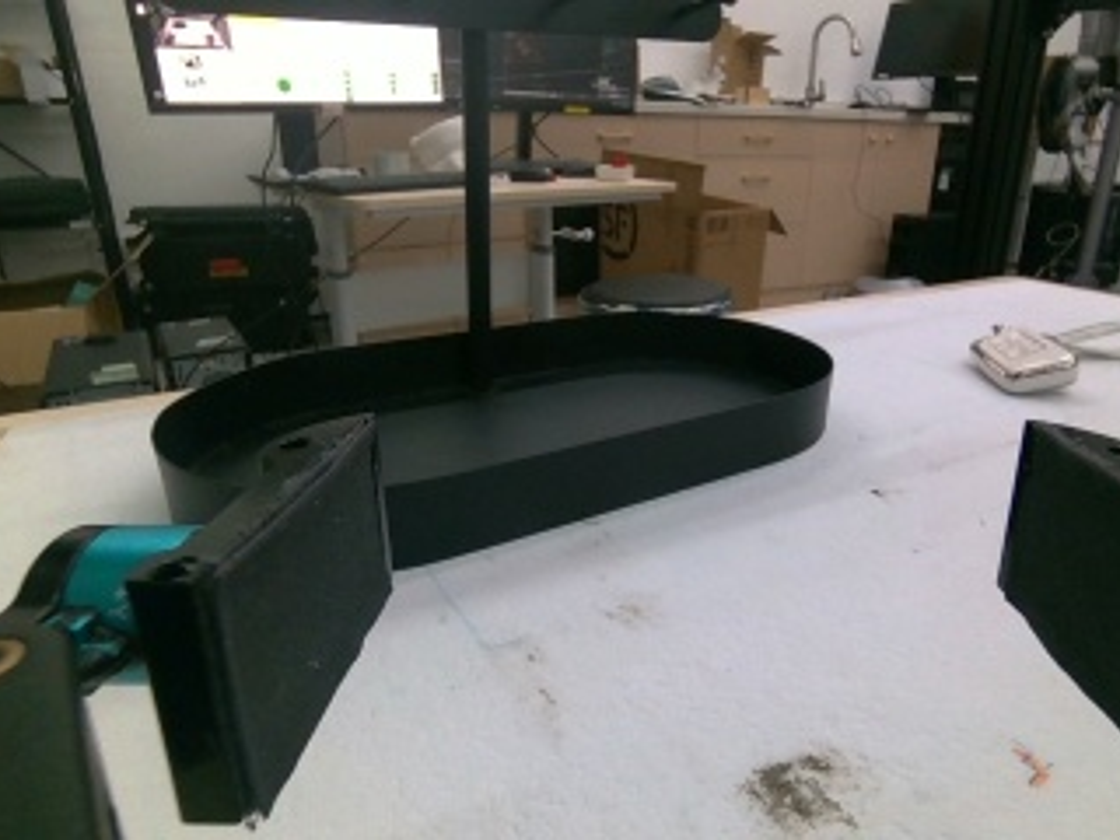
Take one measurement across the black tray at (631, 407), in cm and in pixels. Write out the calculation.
Real span ≈ 25.2 cm
Edges: (167, 485), (826, 398)
Span in pixels = sqrt((826 - 167)^2 + (485 - 398)^2) = 665 px
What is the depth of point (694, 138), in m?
2.713
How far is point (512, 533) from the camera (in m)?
0.260
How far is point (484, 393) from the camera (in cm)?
39.0
